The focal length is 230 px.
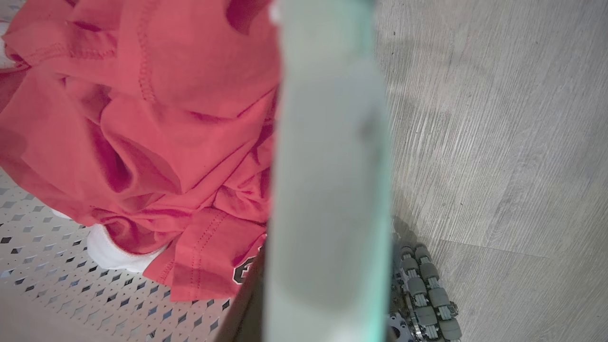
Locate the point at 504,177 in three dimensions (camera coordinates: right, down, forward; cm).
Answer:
(31.8, 1.1, 35.7)

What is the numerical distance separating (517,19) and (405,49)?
5.88 inches

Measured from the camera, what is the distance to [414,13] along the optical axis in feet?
1.05

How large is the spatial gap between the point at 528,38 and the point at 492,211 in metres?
0.26

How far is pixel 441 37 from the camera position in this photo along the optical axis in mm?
322

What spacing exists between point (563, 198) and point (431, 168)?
209 millimetres

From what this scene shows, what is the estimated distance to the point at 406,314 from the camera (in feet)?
0.93

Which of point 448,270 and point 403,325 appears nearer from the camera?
point 403,325

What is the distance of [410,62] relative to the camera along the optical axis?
33.8cm

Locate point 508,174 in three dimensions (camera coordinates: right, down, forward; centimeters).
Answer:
(32.2, 0.7, 35.4)

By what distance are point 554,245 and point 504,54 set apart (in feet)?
1.06

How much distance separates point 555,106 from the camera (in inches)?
12.40

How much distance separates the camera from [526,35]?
0.984ft

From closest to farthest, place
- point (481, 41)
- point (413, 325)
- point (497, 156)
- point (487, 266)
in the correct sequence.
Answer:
point (413, 325) < point (481, 41) < point (497, 156) < point (487, 266)

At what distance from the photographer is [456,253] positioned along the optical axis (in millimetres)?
409

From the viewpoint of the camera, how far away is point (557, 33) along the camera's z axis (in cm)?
29.1

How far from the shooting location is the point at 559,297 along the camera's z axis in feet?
1.28

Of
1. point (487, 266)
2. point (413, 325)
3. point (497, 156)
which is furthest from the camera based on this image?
point (487, 266)

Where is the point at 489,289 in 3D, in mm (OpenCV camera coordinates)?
(347, 219, 416)

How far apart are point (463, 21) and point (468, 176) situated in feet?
0.74

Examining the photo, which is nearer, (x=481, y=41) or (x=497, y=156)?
(x=481, y=41)

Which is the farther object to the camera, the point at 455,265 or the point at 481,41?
the point at 455,265

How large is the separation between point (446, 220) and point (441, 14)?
1.037 ft
